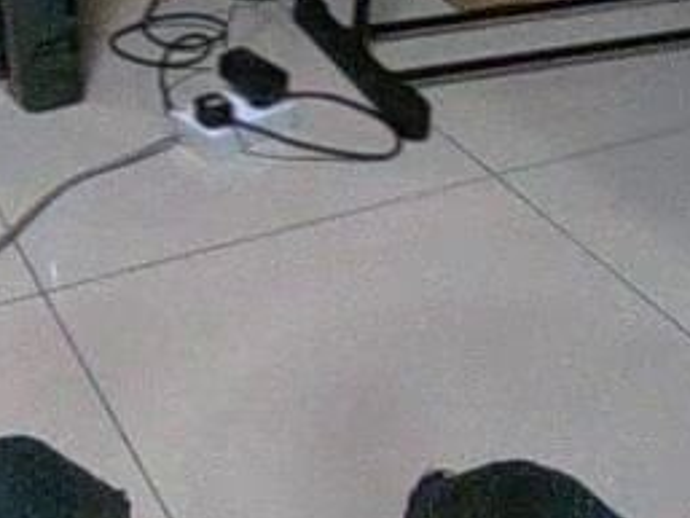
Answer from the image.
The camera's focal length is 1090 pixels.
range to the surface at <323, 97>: 1409 mm.
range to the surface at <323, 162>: 1290 mm.
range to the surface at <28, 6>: 1279 mm.
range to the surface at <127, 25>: 1540 mm.
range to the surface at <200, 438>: 927 mm.
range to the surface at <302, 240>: 1167 mm.
